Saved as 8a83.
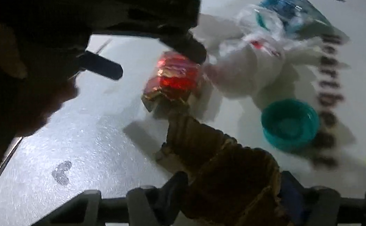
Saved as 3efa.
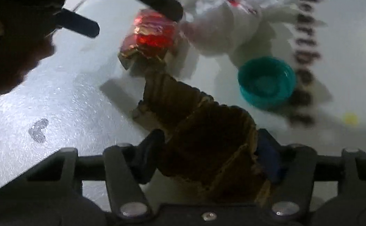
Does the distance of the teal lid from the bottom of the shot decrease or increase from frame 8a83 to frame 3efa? increase
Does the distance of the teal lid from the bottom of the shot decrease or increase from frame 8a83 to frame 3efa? increase
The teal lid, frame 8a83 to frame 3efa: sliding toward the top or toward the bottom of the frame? toward the top
